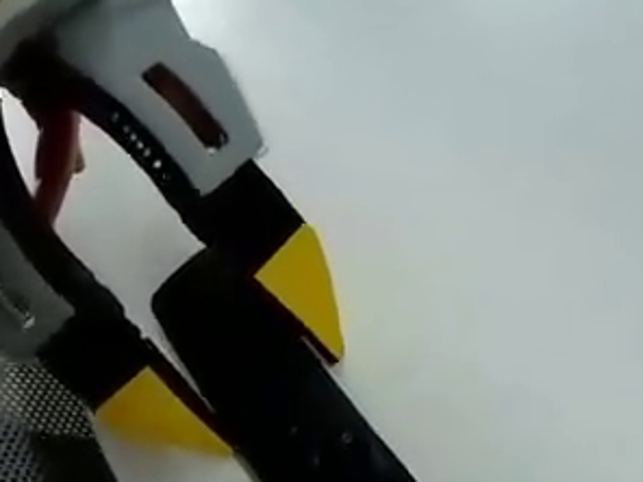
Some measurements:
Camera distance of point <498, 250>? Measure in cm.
Estimated at 16.7 cm.
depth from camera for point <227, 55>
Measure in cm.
Point <227, 55> sits about 25.6 cm away.
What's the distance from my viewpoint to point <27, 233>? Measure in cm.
Its depth is about 9.5 cm.
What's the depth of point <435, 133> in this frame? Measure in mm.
About 200 mm.
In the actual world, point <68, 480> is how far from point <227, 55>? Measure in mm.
About 236 mm.
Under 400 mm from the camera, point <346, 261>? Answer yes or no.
Yes.
